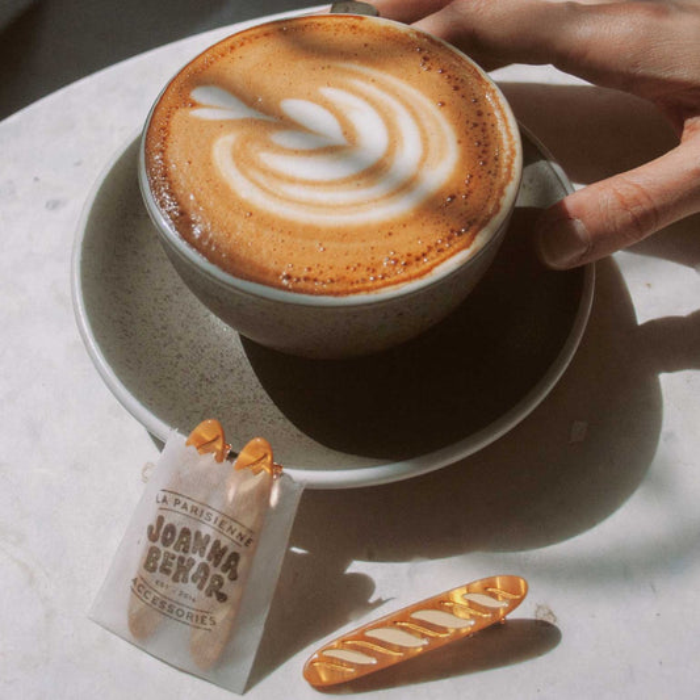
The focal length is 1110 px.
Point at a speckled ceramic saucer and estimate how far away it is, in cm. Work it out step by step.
Position in the image: (328, 394)
Edge pixels: (80, 331), (565, 367)
Size in the image = sqrt((565 - 80)^2 + (367 - 331)^2) = 486 px
Real size ≈ 14.2 cm
Distance = focal length * real size / size in the image = 1110 * 14.2 / 486 = 32.4 cm
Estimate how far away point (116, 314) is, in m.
0.329
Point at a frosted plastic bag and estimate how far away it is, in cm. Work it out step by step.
Position in the image: (202, 558)
Edge pixels: (171, 663), (216, 422)
Size in the image = sqrt((216 - 171)^2 + (663 - 422)^2) = 245 px
Real size ≈ 6.5 cm
Distance = focal length * real size / size in the image = 1110 * 6.5 / 245 = 29.4 cm
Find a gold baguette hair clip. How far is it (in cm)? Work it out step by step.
Position in the image: (416, 629)
Edge pixels: (304, 677), (527, 585)
Size in the image = sqrt((527 - 304)^2 + (677 - 585)^2) = 241 px
Real size ≈ 6.4 cm
Distance = focal length * real size / size in the image = 1110 * 6.4 / 241 = 29.5 cm
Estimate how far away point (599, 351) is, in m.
0.352
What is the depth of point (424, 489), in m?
0.327
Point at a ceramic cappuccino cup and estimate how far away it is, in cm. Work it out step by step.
Position in the image: (331, 180)
Edge pixels: (142, 183), (520, 175)
Size in the image = sqrt((520 - 142)^2 + (183 - 175)^2) = 378 px
Real size ≈ 10.5 cm
Distance = focal length * real size / size in the image = 1110 * 10.5 / 378 = 30.8 cm
